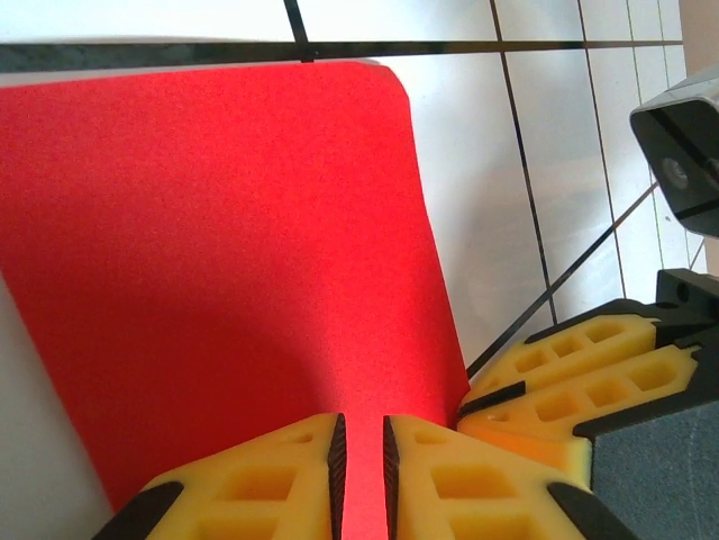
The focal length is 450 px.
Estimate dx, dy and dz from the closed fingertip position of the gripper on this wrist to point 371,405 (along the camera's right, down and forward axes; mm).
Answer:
(2, -1, 17)

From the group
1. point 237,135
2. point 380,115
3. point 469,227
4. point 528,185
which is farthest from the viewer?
point 528,185

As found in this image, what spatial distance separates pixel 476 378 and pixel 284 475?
0.093 m

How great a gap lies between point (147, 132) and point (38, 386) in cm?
4.3

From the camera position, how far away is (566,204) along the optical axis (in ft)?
0.674

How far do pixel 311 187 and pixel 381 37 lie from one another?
0.168 ft

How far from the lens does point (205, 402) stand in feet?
0.267

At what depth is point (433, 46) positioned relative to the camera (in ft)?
0.446

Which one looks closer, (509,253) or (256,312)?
(256,312)

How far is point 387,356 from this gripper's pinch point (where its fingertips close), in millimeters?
26

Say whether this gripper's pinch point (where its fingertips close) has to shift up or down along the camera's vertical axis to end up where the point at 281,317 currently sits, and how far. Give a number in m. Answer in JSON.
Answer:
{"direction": "up", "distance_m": 0.025}

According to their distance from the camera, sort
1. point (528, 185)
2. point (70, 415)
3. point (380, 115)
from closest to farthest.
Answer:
1. point (70, 415)
2. point (380, 115)
3. point (528, 185)

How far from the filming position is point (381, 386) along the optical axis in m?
0.114

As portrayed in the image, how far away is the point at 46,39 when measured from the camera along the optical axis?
0.218 feet

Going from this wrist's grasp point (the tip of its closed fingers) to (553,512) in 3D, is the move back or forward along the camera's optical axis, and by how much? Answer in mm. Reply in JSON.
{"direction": "back", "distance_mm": 37}

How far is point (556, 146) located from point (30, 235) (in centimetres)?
20.0

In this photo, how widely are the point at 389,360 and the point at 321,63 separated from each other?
75 mm

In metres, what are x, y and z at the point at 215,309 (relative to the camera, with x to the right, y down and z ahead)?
(-0.027, 0.007, 0.083)

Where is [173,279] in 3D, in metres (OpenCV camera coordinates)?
(-0.032, 0.001, 0.078)

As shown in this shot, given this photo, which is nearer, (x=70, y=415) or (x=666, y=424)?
(x=70, y=415)

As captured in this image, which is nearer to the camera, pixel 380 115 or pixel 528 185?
pixel 380 115

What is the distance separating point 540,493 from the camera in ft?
0.198

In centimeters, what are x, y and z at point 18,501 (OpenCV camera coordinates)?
(-4.8, 3.2, 6.2)

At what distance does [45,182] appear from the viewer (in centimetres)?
6.5

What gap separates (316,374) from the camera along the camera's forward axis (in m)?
0.100

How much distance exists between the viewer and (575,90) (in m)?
0.220

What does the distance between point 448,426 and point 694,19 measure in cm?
55.4
